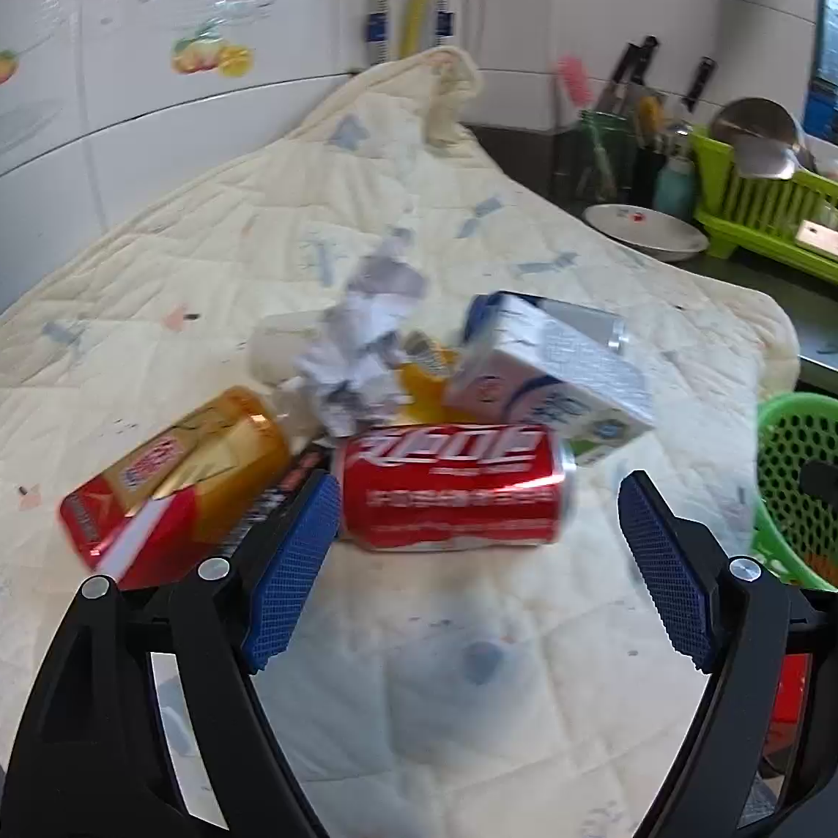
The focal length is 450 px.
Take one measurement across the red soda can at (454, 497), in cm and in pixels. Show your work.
True span ≈ 6.3 cm
Opposite edges: (452, 424), (457, 550)
Span in pixels = √((457 - 452)² + (550 - 424)²) = 126 px
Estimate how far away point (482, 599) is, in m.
0.21
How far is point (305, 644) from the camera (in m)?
0.18
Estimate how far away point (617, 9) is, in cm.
68.0
